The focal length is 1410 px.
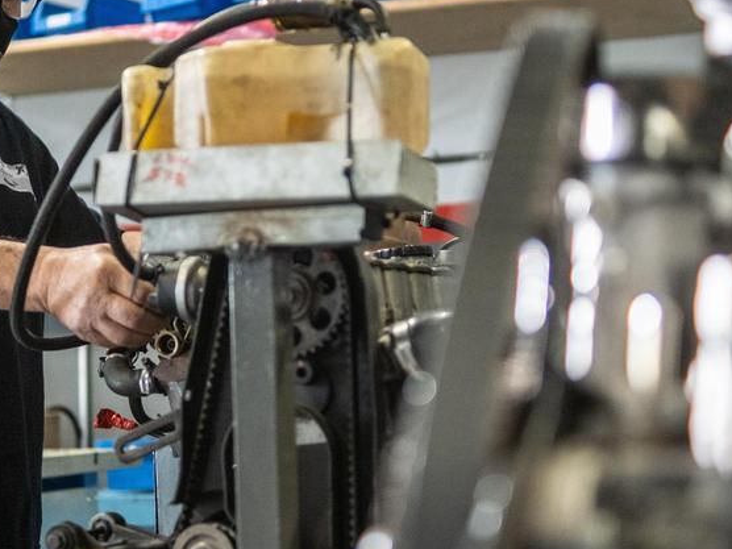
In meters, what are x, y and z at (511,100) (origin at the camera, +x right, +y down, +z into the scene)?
(0.07, -0.08, 0.68)

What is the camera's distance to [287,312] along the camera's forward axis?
1.10m

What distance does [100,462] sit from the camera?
3.36 meters

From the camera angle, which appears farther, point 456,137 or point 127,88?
point 456,137

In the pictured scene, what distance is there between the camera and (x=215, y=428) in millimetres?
1193

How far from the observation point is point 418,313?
1.29 meters

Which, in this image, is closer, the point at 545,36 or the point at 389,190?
the point at 545,36

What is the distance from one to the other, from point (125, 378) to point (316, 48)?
494 millimetres

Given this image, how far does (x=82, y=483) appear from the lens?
3429mm

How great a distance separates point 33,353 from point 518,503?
1558mm

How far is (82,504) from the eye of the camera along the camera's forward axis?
127 inches

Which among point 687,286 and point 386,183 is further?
point 386,183

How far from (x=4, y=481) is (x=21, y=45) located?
2.40 meters

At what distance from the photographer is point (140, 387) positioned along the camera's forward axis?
1.46m

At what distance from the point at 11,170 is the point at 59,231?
0.12 metres

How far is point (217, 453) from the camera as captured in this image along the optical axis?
1190 millimetres

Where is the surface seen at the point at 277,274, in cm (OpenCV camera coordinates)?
(-7, 0, 108)

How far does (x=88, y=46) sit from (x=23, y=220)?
78.6 inches

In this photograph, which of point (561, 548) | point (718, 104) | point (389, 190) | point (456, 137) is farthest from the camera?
point (456, 137)

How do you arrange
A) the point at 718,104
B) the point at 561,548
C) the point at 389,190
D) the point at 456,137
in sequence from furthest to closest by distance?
the point at 456,137 → the point at 389,190 → the point at 718,104 → the point at 561,548

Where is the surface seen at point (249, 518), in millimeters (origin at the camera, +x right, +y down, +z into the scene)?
(-88, 184, 1065)

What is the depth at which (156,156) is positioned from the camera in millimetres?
1089

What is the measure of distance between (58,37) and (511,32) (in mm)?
1291
